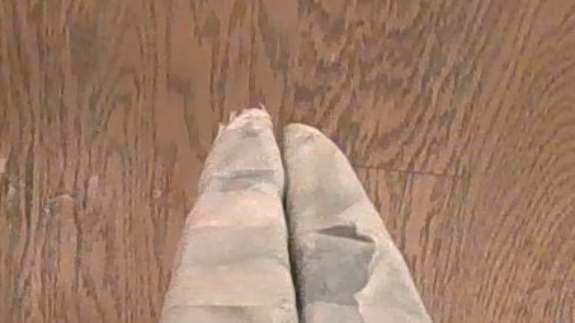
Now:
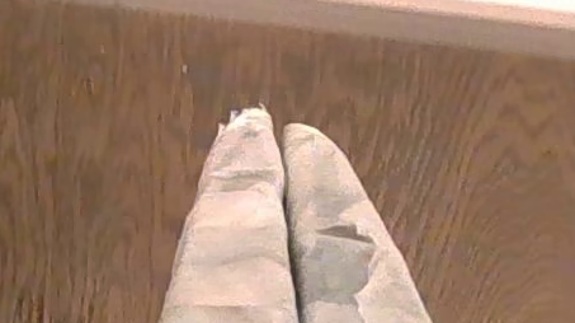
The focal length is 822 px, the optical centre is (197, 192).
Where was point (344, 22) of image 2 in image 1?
out of view
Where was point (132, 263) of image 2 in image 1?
[133, 132]
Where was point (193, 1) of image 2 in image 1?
out of view
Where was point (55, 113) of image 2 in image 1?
out of view
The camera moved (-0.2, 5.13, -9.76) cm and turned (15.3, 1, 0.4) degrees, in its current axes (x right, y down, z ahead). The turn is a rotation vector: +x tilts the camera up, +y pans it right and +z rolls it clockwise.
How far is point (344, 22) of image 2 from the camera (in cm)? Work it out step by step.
Same point in image 1: out of view, so can't triangulate
Depth by eye: about 67.9 cm
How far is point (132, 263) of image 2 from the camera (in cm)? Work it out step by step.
Same point in image 1: (133, 132)
Lens distortion: small
With the camera's turn undone = (133, 132) rotated by (-15.3, -1, -0.4) degrees = (118, 354)
Disparity in y = 354 - 263 = 91 px
Pixels from centre = 354 - 192 = 162 px
Depth = (focal length * move down - pixels from centre * move ahead) / disparity = (822 * 5.13 - 162 * (-9.76)) / 91 = (4216.86 - (-1581.12)) / 91 = 5797.98 / 91 = 63.7 cm
